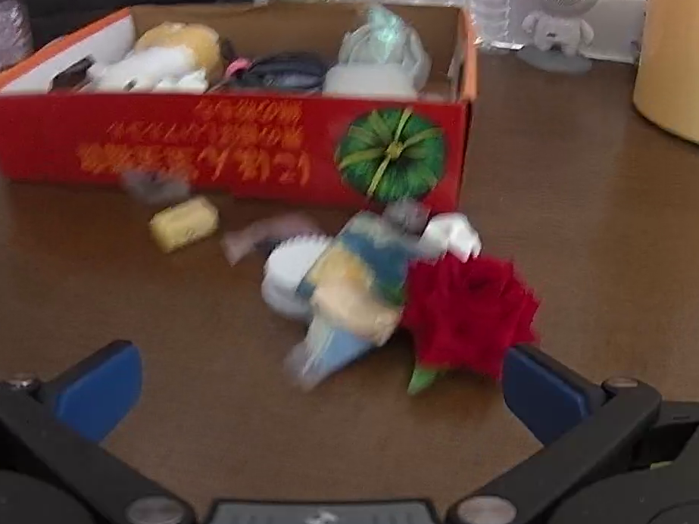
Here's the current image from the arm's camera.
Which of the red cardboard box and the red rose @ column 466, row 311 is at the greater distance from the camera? The red cardboard box.
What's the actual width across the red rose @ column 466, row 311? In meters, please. 0.051 metres.
